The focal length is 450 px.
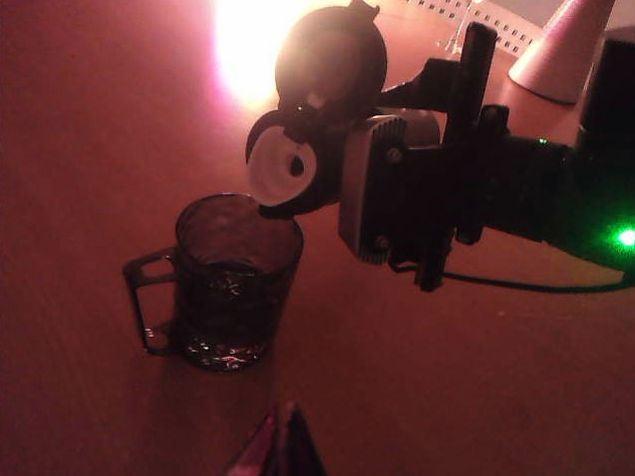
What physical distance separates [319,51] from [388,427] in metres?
0.236

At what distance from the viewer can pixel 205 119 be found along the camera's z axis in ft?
1.783

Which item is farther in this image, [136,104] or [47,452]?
[136,104]

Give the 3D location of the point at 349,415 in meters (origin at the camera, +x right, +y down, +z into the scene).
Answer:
(0.021, 0.118, 0.302)

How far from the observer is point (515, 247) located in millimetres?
502

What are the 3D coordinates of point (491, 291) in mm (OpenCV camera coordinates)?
(166, 51, 435)

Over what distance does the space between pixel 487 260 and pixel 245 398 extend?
296 mm

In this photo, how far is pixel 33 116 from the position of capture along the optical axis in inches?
18.25

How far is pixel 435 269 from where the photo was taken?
0.967 ft

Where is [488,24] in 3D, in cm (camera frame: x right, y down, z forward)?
(48.8, -61.2, 130.3)

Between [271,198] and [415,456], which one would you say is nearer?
[271,198]

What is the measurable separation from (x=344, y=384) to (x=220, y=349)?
0.303 ft

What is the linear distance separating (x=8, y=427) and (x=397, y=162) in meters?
0.250

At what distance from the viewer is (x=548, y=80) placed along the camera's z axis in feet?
3.106

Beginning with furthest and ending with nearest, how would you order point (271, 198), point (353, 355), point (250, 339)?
point (353, 355), point (250, 339), point (271, 198)

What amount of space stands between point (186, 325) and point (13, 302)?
12.3cm

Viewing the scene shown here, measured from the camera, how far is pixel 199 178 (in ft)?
1.493

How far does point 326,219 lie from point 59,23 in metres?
0.498

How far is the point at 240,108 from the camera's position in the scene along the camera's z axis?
585 millimetres

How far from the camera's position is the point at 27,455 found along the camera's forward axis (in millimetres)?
240

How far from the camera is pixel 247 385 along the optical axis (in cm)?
30.0

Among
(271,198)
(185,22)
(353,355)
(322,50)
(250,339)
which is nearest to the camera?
(322,50)

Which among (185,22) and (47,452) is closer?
(47,452)
